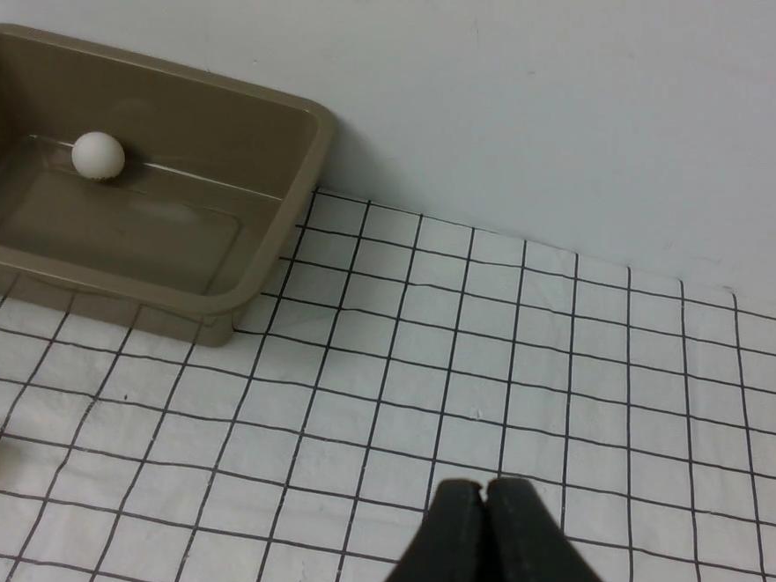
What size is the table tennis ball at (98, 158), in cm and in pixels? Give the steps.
True size ≈ 3.9 cm
Edge pixels: (98, 131), (98, 179)
Apparent size = 179 - 131 = 48 px
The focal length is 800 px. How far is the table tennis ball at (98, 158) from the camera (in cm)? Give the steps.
Distance = focal length * true size / apparent size = 800 * 3.9 / 48 = 65.0 cm
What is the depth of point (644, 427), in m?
0.613
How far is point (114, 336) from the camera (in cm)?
58.8
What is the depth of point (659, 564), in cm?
54.7
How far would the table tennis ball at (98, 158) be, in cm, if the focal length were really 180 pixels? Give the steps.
Distance = focal length * true size / apparent size = 180 * 3.9 / 48 = 14.6 cm
